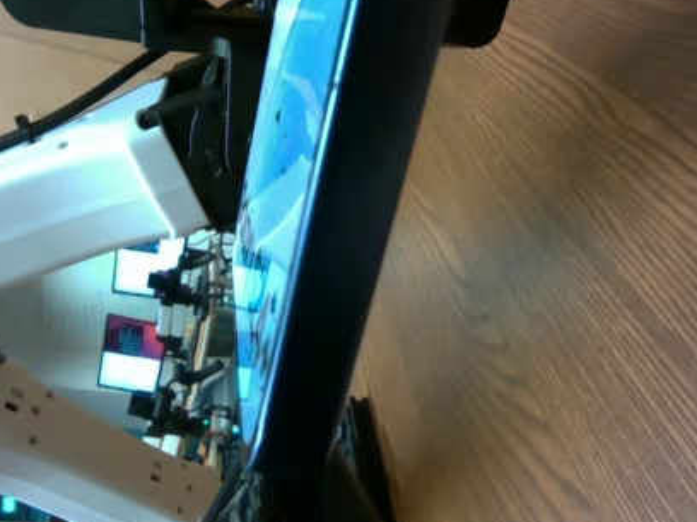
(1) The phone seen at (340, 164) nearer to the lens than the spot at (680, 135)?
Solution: Yes.
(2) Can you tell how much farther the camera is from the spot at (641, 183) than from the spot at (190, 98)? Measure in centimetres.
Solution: It's 7.8 centimeters deeper.
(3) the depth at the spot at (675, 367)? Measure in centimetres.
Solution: Looks like 25.0 centimeters.
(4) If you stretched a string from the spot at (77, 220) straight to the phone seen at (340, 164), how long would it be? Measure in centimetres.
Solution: Roughly 21.0 centimeters in a straight line.
